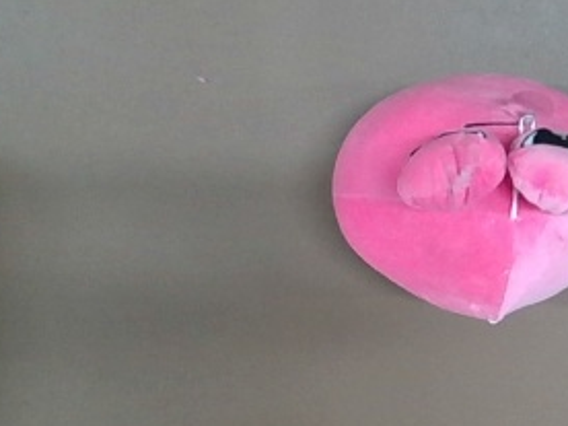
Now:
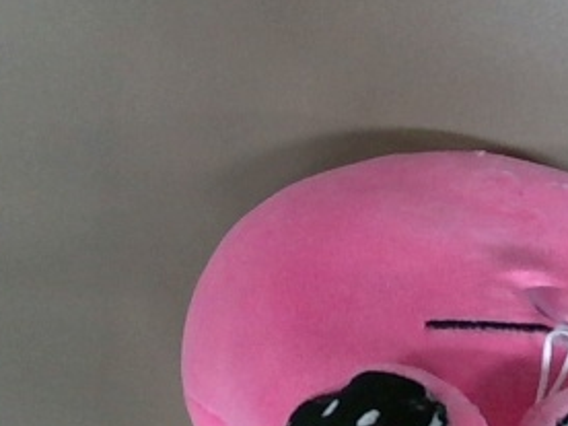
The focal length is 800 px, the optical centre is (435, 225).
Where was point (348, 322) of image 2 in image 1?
[431, 130]
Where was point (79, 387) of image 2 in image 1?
[256, 265]
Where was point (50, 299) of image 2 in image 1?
[240, 207]
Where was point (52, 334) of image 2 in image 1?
[241, 230]
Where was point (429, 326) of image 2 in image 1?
[469, 127]
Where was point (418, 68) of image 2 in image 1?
[448, 48]
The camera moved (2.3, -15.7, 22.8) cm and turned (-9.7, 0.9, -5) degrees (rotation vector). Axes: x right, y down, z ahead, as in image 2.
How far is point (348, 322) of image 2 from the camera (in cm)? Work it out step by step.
Match in image 1: (431, 130)
Lens distortion: small
Corrected for the turn = (431, 130) rotated by (9.7, -0.9, 5) degrees = (433, -12)
Shift in y = -12 - 322 = -334 px
Pixels from centre = -12 - 225 = -237 px
Depth = (focal length * move down - pixels from centre * move ahead) / shift = (800 * (-15.7) - (-237) * 22.8) / (-334) = (-12560 - (-5403.6)) / (-334) = -7156.4 / (-334) = 21.4 cm
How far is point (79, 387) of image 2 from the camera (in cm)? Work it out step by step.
Match in image 1: (256, 265)
Lens distortion: small
Corrected for the turn = (256, 265) rotated by (9.7, -0.9, 5) degrees = (244, 113)
Shift in y = 113 - 387 = -274 px
Pixels from centre = 113 - 225 = -112 px
Depth = (focal length * move down - pixels from centre * move ahead) / shift = (800 * (-15.7) - (-112) * 22.8) / (-274) = (-12560 - (-2553.6)) / (-274) = -10006.4 / (-274) = 36.5 cm
